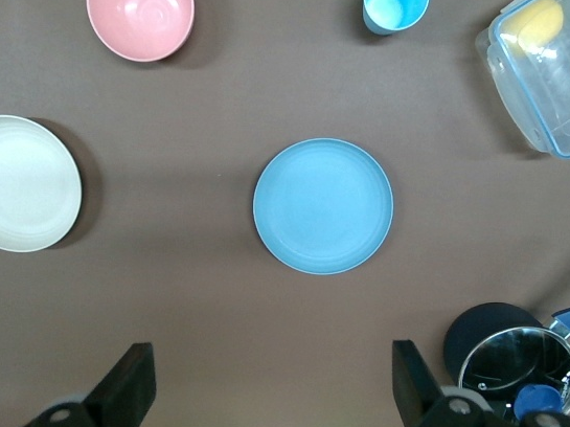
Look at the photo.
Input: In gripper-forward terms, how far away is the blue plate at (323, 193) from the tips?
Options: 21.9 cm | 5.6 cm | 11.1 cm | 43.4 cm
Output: 43.4 cm
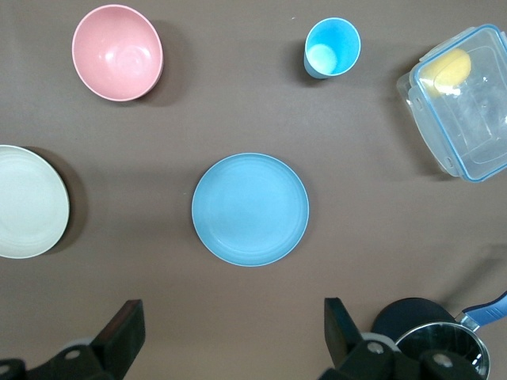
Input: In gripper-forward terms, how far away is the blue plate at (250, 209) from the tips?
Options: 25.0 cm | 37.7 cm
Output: 37.7 cm
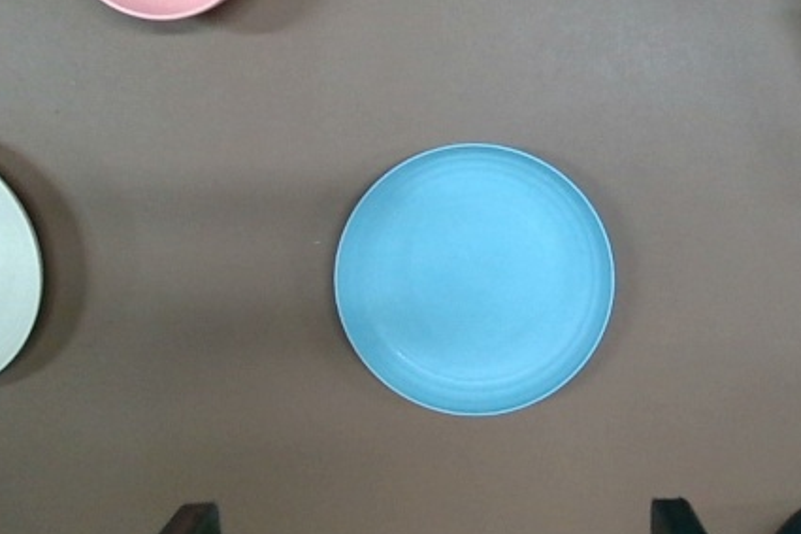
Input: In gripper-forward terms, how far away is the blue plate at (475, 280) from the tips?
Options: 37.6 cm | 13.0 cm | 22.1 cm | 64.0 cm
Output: 37.6 cm
